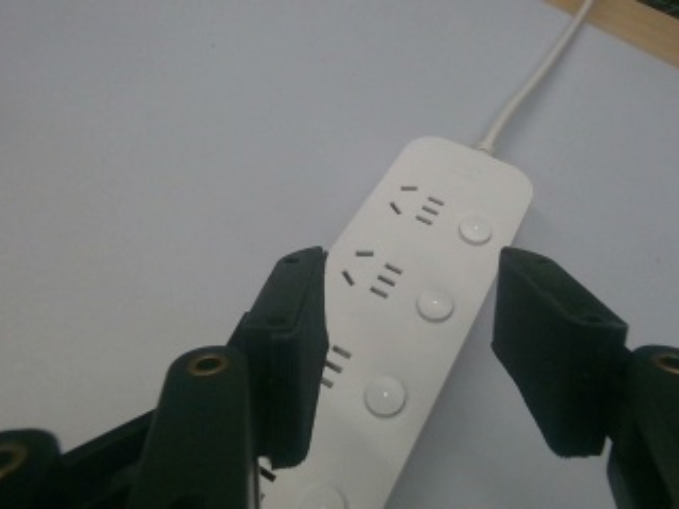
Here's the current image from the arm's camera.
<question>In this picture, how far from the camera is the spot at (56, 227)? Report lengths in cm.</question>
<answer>24.6</answer>
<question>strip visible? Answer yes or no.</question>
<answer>Yes.</answer>
